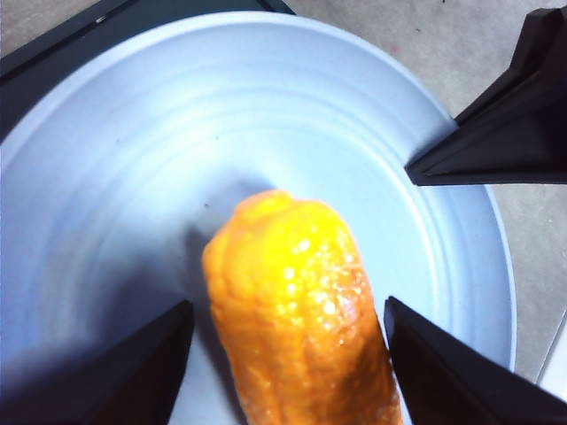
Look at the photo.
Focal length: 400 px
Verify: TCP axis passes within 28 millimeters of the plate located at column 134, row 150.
no
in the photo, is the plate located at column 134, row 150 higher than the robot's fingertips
yes
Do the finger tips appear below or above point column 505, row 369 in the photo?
above
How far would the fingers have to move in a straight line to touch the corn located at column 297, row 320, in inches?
0.9 inches
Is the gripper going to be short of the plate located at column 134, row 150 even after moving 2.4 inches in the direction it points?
no
